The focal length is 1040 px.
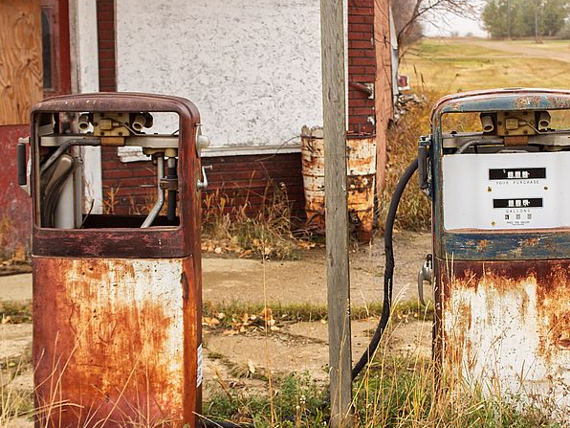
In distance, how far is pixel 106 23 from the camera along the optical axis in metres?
9.80

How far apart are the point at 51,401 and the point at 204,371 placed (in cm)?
153

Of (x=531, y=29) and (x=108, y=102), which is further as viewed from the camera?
(x=531, y=29)

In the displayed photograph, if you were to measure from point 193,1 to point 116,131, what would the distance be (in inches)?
217

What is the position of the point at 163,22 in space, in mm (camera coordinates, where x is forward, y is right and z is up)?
(10011, -1156, 1815)

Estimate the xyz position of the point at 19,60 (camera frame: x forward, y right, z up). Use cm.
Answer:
(951, -238, 137)

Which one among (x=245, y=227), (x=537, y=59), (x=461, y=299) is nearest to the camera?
(x=461, y=299)

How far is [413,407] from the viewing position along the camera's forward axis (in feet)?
15.1

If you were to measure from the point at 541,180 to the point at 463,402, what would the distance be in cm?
104

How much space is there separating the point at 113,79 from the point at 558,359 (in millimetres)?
6253

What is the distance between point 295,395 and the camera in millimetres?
5188

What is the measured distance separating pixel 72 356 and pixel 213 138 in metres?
5.72

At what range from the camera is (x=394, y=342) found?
21.5 ft

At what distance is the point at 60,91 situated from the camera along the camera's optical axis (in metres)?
9.72

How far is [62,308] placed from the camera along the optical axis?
15.5 feet

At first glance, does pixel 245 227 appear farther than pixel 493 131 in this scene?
Yes

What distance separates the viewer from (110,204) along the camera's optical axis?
977 cm

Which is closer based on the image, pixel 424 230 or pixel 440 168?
pixel 440 168

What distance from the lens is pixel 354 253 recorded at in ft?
32.3

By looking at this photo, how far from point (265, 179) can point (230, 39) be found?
4.62 ft

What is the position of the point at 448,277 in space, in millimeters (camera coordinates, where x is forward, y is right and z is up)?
(4595, 724, -280)

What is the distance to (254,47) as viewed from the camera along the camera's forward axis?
10368mm

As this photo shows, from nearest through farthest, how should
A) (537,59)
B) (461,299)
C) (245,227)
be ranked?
(461,299), (245,227), (537,59)
